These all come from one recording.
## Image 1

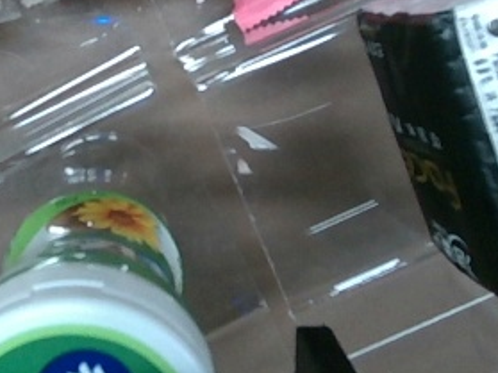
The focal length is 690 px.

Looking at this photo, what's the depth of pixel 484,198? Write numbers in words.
six inches

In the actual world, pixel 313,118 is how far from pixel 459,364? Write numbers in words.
five inches

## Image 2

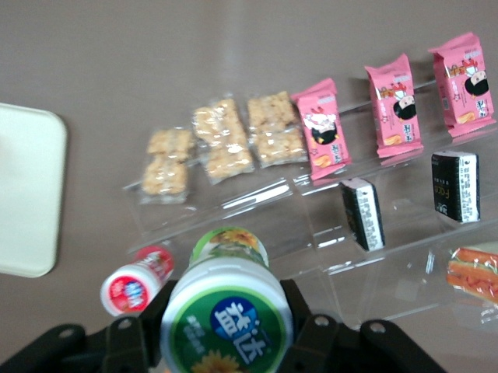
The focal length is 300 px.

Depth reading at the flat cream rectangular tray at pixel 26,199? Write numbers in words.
nineteen inches

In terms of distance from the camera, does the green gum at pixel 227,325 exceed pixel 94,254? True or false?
false

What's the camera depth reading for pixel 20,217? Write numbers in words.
nineteen inches

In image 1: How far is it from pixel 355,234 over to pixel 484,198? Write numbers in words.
six inches

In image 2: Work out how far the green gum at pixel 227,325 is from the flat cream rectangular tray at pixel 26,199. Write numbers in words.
twenty inches

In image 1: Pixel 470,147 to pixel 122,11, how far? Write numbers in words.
six inches

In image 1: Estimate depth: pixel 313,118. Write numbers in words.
eleven inches

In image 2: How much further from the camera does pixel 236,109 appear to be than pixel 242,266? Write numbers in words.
twelve inches

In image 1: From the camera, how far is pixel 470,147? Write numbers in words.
six inches

